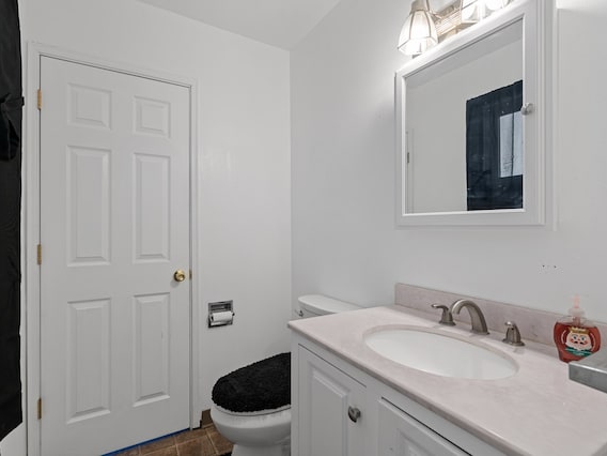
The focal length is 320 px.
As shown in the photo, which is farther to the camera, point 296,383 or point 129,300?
point 129,300

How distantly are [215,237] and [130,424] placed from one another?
110 cm

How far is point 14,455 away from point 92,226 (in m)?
1.01

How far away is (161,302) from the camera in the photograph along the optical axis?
70.2 inches

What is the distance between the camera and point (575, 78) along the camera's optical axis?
882 mm

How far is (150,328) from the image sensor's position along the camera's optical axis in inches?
68.7

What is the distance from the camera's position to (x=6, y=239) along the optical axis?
1.07 m

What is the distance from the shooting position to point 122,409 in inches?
65.4

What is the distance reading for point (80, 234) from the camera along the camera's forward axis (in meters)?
1.59

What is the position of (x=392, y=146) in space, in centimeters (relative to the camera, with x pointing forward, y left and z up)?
(142, -39, 36)

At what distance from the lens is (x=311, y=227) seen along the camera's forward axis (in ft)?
6.61

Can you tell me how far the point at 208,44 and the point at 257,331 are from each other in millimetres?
1825

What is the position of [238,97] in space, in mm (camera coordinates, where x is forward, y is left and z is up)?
(2048, 419, 835)

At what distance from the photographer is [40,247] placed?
1.48m

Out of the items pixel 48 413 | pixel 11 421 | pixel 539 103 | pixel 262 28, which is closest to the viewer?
pixel 539 103

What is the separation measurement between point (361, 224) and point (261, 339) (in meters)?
1.06

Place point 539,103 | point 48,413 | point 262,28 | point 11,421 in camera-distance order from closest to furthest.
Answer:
point 539,103 → point 11,421 → point 48,413 → point 262,28

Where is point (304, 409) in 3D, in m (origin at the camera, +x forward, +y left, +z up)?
(1.09, 0.00, -0.62)

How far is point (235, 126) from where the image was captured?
6.66 ft

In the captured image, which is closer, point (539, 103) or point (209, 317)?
point (539, 103)

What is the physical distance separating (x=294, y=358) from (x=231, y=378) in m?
0.51

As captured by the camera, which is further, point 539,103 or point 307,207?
point 307,207

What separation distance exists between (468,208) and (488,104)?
0.34 meters
